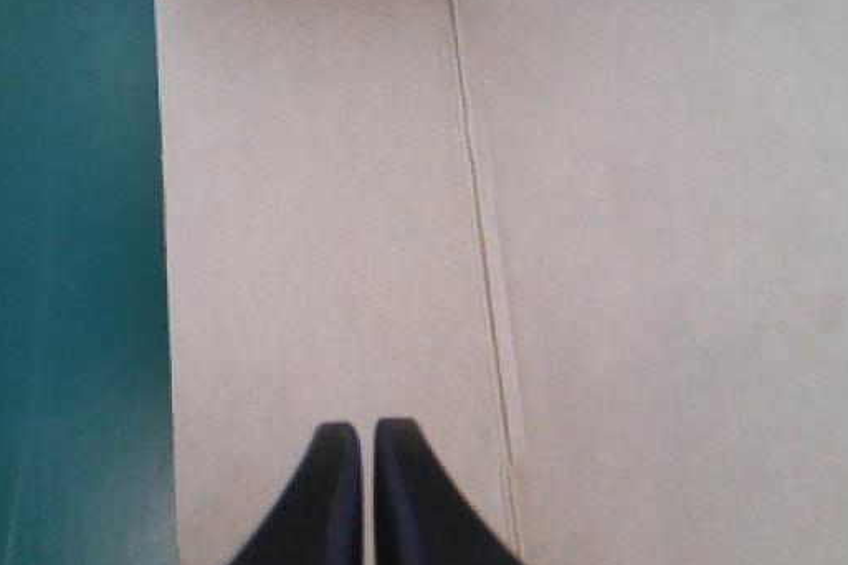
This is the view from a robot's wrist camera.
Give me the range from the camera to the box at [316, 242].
about 277 mm
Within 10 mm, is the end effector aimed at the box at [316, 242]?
nope
